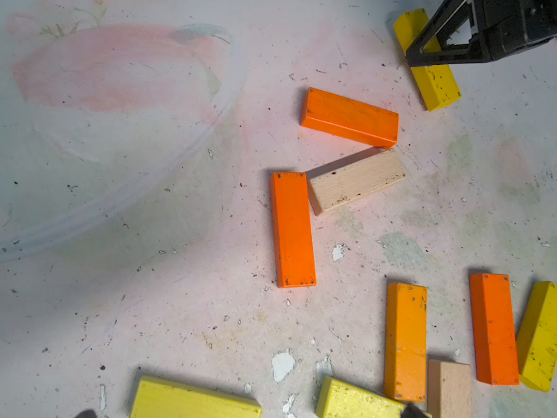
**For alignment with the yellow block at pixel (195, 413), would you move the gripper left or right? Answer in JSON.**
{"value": "left"}

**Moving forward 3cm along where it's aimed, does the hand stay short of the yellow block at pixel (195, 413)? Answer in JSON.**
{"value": true}

